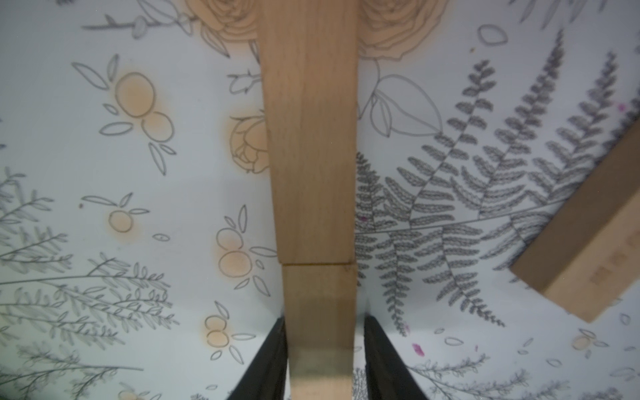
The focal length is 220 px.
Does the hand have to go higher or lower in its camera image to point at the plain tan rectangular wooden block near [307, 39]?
up

